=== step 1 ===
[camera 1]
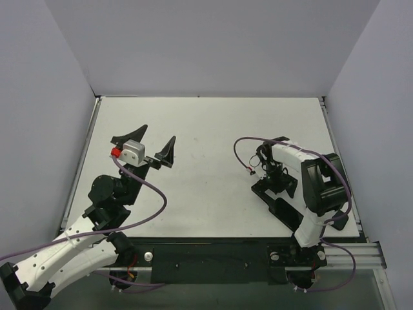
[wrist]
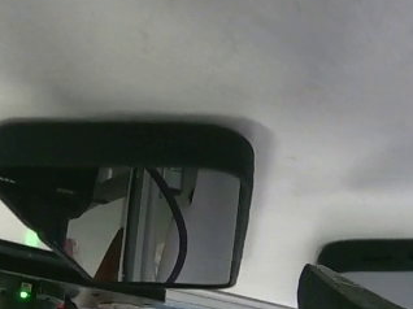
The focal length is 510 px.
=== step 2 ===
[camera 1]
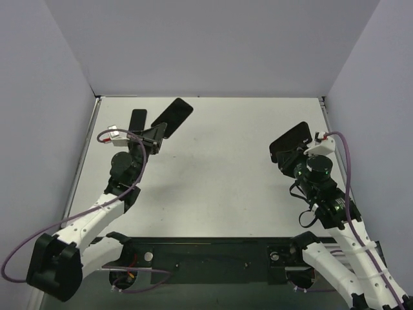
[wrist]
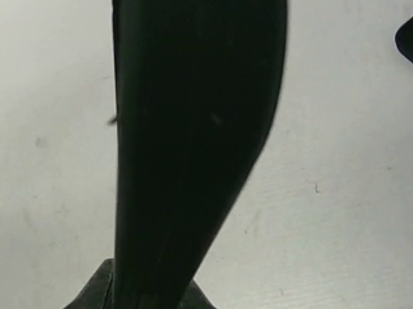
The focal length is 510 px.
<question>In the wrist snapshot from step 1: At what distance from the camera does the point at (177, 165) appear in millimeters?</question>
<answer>128 mm</answer>
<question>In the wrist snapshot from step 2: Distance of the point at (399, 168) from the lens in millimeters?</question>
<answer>393 mm</answer>
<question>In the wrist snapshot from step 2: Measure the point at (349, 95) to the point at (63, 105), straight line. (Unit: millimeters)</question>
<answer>307 mm</answer>
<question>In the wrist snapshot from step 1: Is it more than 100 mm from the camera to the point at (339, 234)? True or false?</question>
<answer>True</answer>
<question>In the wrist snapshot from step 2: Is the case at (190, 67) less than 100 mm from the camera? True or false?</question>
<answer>True</answer>
